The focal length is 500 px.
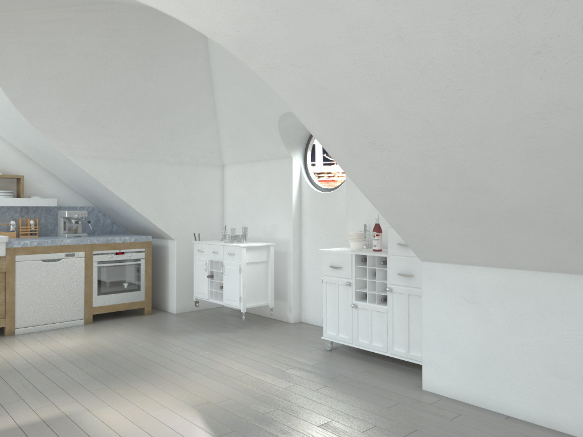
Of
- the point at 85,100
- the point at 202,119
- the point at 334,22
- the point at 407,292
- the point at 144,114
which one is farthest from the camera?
the point at 202,119

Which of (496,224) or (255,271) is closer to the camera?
(496,224)

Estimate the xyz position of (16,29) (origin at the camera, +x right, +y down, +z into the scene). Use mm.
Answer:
(-2114, -1338, 3876)

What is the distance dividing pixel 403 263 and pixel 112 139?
350 cm

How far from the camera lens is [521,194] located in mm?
2477

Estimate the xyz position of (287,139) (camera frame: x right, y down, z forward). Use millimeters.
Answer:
(-41, -714, 5603)

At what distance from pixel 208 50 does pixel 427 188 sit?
3.07m

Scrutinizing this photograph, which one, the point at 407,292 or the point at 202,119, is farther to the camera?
the point at 202,119

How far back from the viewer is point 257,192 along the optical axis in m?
6.19

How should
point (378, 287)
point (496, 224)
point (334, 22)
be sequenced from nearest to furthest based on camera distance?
point (334, 22), point (496, 224), point (378, 287)

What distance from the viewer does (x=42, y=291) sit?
537 cm

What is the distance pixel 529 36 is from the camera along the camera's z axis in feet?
5.74

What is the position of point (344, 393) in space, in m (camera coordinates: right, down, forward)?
(0.37, 1.32, 3.51)

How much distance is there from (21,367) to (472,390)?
3.48 metres

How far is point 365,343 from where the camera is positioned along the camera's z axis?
13.9 feet

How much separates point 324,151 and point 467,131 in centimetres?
4072

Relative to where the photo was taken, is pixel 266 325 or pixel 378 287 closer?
pixel 378 287

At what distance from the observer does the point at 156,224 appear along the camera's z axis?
6081 mm

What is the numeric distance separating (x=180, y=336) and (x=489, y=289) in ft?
10.4

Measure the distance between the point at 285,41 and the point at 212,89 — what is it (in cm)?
328

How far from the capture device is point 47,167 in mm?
6153

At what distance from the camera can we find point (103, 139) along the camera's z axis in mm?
5541

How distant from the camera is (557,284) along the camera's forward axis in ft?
9.55
